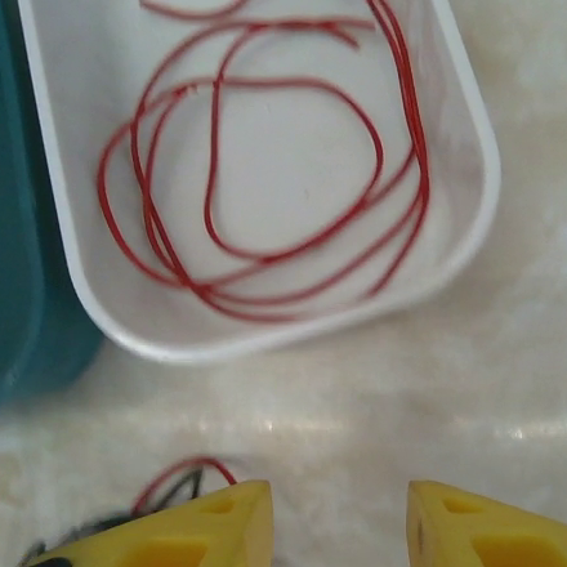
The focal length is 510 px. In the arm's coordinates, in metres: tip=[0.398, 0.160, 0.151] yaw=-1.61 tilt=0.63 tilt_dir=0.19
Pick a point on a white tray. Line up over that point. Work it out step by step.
White tray: pixel (298, 155)
Going straight down, the gripper lands at: (386, 440)
Error right in the picture: about -0.040 m
Error up in the picture: about 0.138 m
Picture right, in the arm's axes = (cos(yaw), sin(yaw)) = (cos(-1.61), sin(-1.61)) = (-0.039, -0.999)
Picture up, in the arm's axes = (-sin(yaw), cos(yaw)) = (0.999, -0.039)
Move = error right * picture right + error up * picture up = -0.040 * (-0.039, -0.999) + 0.138 * (0.999, -0.039) = (0.139, 0.035) m
Goal = tip + move = (0.398, 0.160) + (0.139, 0.035) = (0.537, 0.195) m
Distance to move = sqrt(0.139^2 + 0.035^2) = 0.143 m
Already lined up (within 0.02 m)? 0.143 >= 0.02, so no
